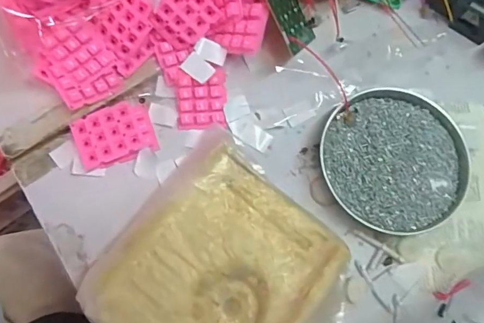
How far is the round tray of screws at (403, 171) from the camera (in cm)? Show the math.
Edge pixels: (319, 161), (469, 161)
Actual size ≈ 14.3 cm
Apparent size = 469 − 319 = 150 px
Focal length ≈ 420 px
Depth = focal length × actual size ÷ apparent size = 420 × 14.3 ÷ 150 = 40.0 cm
